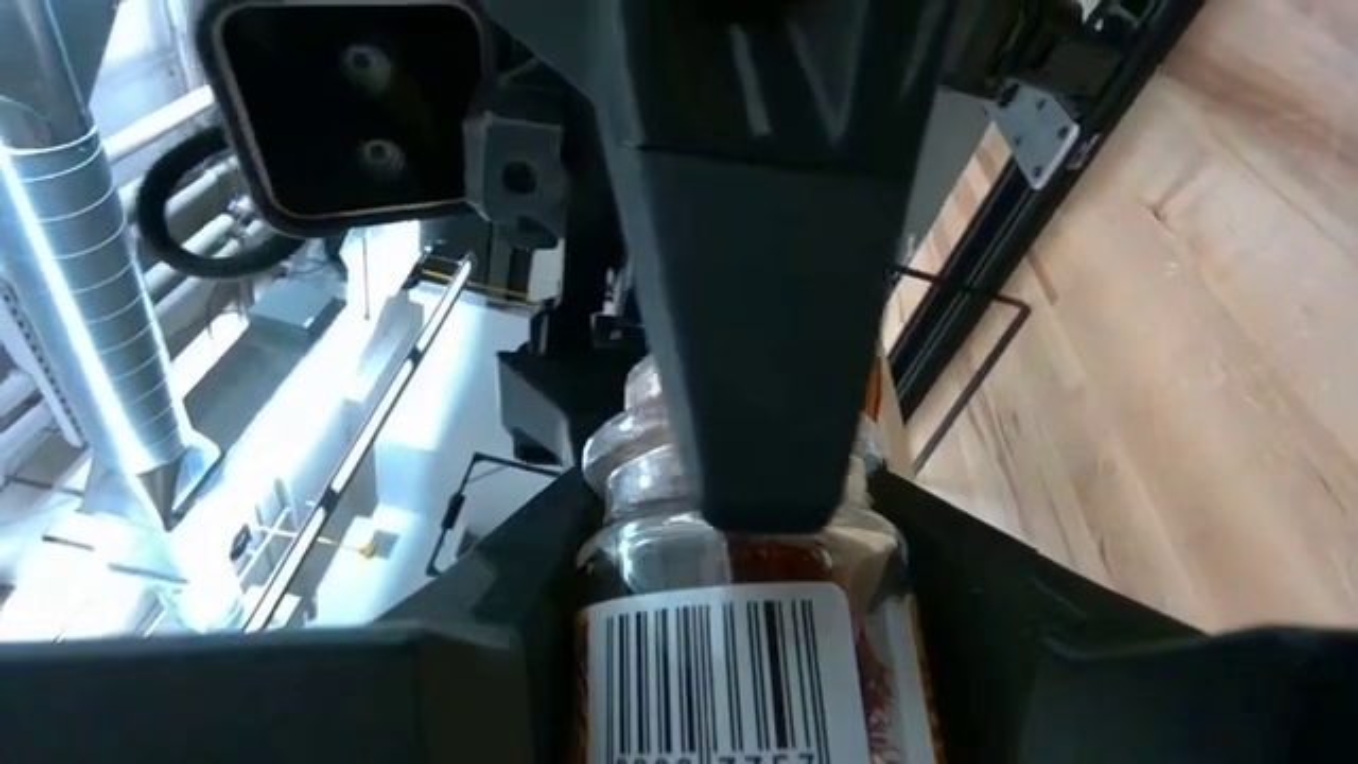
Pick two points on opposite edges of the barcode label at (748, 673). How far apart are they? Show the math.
Real span: about 2.5 cm
Endpoints: (588, 673), (856, 673)
Apparent span = 856 - 588 = 268 px
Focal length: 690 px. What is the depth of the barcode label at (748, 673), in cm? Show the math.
Distance from the camera = focal length * real span / apparent span = 690 * 2.5 / 268 = 6.4 cm
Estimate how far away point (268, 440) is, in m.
3.377
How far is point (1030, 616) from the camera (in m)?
0.062
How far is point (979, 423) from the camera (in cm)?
54.6
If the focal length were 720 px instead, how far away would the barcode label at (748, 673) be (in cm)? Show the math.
Distance from the camera = focal length * real span / apparent span = 720 * 2.5 / 268 = 6.7 cm
